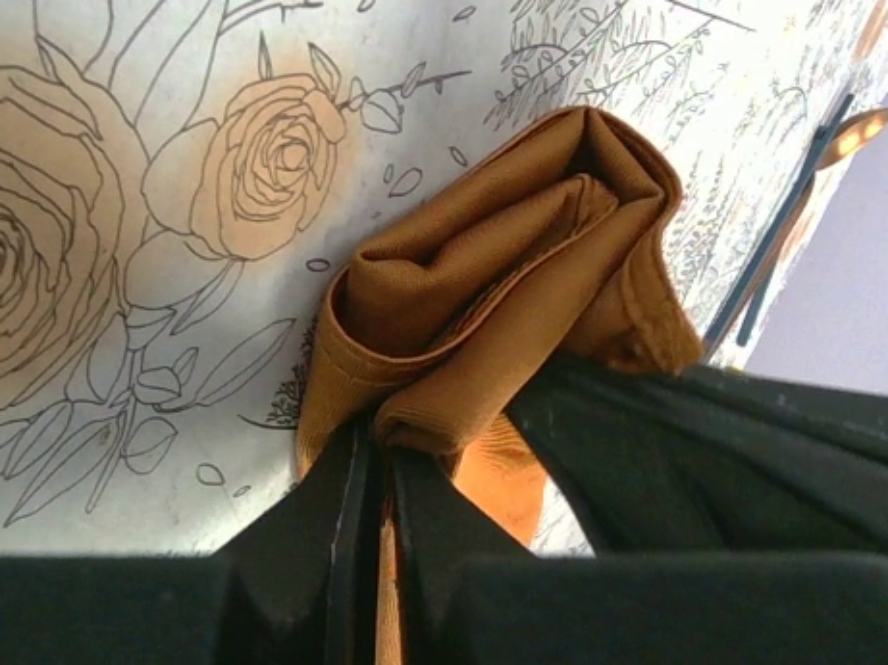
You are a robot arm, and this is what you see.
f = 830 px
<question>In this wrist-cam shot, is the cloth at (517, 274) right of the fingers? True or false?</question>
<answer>true</answer>
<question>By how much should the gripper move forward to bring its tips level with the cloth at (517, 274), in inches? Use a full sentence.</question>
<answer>In the pointing direction, the distance still to close between the jaws and the cloth at (517, 274) is 0.9in.</answer>
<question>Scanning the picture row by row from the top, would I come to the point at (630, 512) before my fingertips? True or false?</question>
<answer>False.</answer>
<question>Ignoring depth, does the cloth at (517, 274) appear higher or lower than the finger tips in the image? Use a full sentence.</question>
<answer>The cloth at (517, 274) is higher in the image.</answer>
